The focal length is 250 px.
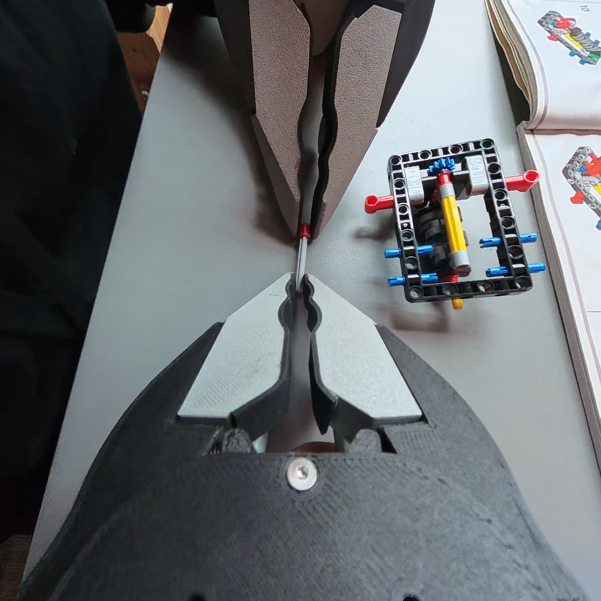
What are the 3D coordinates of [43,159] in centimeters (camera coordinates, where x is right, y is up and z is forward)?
(-15.3, 8.3, 15.0)

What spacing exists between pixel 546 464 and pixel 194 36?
1.220 ft

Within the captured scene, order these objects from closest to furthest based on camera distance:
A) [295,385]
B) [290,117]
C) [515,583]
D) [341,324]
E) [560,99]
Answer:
1. [515,583]
2. [341,324]
3. [290,117]
4. [295,385]
5. [560,99]

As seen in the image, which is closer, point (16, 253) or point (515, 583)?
point (515, 583)

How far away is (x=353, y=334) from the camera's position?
0.091 meters

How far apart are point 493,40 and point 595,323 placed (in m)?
0.232

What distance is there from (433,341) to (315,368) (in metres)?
0.100

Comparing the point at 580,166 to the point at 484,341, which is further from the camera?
the point at 580,166

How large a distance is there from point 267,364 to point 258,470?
0.032 meters

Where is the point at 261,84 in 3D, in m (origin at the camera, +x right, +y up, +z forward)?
(-0.017, 0.095, 0.111)

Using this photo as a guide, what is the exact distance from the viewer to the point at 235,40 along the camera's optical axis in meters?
0.103

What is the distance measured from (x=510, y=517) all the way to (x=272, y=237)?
15.2cm

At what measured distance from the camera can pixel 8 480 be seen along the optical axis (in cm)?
16.2

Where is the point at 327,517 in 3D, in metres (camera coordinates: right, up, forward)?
(0.005, -0.038, 0.044)

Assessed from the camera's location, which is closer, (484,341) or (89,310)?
(484,341)

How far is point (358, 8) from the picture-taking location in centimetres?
10.6

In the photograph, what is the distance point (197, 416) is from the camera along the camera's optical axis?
64mm

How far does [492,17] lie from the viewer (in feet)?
0.685

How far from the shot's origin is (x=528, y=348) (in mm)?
146

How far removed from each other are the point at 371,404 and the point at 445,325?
4.19 inches

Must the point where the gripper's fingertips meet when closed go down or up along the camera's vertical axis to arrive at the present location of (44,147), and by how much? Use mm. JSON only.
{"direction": "up", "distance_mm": 76}

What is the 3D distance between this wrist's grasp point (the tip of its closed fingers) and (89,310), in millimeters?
145

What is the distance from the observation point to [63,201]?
16.0 cm

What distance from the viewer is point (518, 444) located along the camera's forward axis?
0.438 feet

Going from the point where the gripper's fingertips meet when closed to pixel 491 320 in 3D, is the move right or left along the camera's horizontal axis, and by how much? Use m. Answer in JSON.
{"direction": "right", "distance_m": 0.114}

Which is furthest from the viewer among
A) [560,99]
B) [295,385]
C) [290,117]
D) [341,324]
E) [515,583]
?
[560,99]

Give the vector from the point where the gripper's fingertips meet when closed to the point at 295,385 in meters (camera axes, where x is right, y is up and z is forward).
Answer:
(-0.002, -0.061, -0.013)
